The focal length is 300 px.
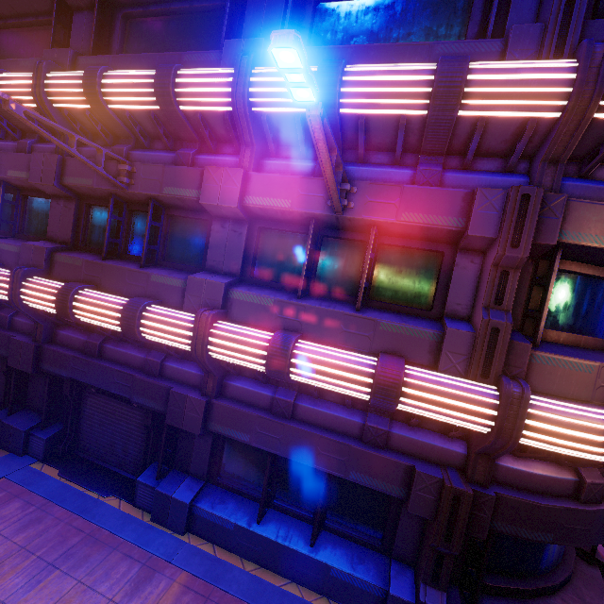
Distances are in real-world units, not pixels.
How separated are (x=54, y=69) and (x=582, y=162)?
10.7m

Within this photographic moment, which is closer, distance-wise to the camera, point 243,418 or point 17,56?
point 243,418

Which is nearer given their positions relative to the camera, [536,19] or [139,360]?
[536,19]

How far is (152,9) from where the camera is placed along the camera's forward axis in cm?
721

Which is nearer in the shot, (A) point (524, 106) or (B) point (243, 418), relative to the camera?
(A) point (524, 106)

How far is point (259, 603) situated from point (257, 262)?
251 inches

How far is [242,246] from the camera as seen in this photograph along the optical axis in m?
6.51

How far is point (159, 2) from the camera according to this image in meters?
7.11

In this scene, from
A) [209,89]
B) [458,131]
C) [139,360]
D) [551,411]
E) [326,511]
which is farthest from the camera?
[139,360]

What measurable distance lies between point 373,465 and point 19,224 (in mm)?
11195

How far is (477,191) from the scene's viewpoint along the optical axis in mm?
4746

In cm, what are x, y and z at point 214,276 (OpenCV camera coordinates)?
(-186, -55, 644)

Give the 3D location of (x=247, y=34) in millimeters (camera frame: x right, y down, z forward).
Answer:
(-1148, -5662, 6391)

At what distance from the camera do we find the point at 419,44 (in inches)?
200

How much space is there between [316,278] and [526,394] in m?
3.96

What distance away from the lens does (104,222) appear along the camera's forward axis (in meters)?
7.95

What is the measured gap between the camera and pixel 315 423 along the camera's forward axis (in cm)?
598

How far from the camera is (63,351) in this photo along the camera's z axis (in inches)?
294

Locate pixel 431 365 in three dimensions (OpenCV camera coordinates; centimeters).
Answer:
(219, 108, 510)

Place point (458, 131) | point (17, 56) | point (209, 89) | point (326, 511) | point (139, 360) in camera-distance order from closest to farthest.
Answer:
point (458, 131), point (209, 89), point (326, 511), point (139, 360), point (17, 56)

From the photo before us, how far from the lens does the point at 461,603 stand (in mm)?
5180

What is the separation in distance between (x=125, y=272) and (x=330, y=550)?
7232mm

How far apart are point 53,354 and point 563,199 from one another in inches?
429
